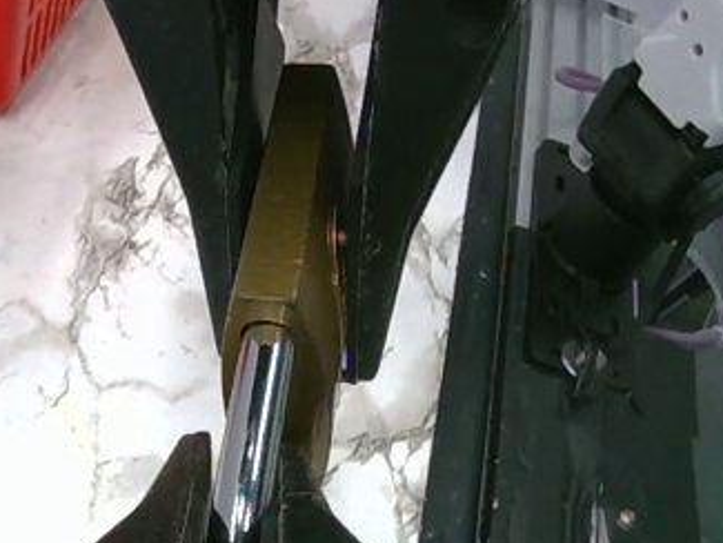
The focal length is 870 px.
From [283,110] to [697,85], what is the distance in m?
0.355

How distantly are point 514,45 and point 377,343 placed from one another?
60.9 centimetres

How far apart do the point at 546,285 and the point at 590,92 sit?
0.744 ft

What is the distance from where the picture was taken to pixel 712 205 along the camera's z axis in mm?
483

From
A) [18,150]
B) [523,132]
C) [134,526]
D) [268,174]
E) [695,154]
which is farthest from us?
[523,132]

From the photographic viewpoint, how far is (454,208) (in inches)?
23.04

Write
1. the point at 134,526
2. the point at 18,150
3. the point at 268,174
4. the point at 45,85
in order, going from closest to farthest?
the point at 134,526 < the point at 268,174 < the point at 18,150 < the point at 45,85

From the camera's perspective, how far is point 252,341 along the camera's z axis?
0.120m

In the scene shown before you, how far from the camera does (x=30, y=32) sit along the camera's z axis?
474 millimetres

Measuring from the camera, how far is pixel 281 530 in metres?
0.099

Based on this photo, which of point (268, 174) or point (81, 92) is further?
point (81, 92)

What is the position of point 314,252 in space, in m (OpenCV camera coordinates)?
(-0.007, -0.003, 0.132)

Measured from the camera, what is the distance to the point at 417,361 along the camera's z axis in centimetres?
49.6

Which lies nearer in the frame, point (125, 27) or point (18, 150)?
point (125, 27)

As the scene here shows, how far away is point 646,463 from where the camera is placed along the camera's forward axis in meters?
0.504

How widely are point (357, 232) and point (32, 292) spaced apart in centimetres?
34.1

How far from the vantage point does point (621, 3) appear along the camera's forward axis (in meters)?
0.787

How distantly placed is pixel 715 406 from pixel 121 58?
0.432 metres

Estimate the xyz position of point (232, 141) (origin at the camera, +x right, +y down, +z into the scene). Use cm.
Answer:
(-2.0, -2.0, 13.5)

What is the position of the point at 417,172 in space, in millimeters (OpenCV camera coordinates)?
(8, -14, 132)

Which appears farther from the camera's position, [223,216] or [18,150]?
[18,150]

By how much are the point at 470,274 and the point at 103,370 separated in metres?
0.240

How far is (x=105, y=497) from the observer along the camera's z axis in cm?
38.5
